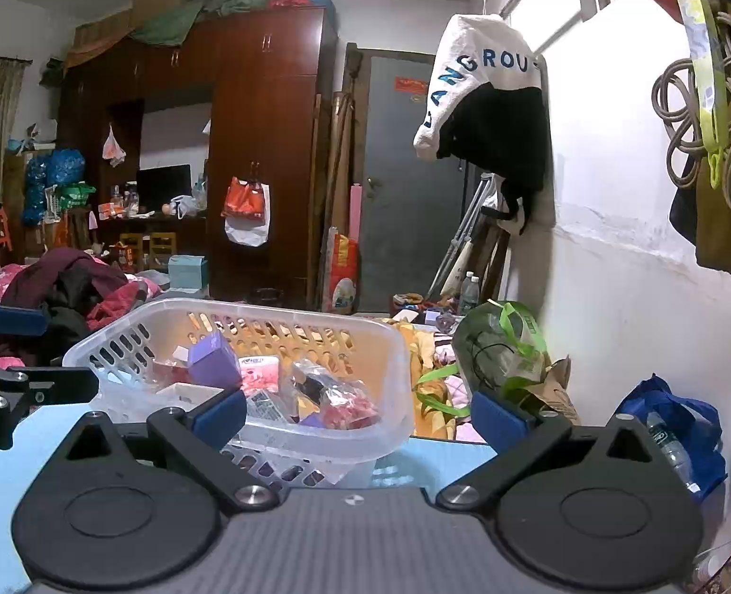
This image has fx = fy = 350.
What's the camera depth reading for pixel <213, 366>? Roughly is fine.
29 centimetres

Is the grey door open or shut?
Shut.

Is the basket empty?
No, it holds several items.

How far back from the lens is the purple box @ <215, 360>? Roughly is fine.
29 centimetres

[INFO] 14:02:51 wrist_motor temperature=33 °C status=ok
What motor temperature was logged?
The logged wrist motor temperature was 33 °C.

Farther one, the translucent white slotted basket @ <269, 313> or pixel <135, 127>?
pixel <135, 127>

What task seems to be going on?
Picking or placing small items in a basket.

